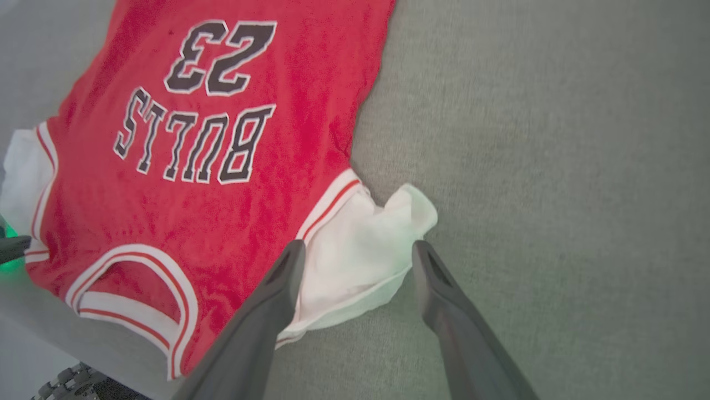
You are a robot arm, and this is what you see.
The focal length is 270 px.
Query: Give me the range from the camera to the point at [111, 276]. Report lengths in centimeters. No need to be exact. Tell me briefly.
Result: Maybe 23 cm.
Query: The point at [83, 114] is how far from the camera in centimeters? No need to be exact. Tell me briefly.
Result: I'd estimate 27 cm.
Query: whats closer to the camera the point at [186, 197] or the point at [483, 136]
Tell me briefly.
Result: That would be the point at [483, 136].
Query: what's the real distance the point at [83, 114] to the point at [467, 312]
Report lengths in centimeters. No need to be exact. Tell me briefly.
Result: Straight line: 38 cm.
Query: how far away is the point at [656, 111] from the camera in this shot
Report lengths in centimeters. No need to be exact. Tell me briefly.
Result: Estimated at 17 cm.
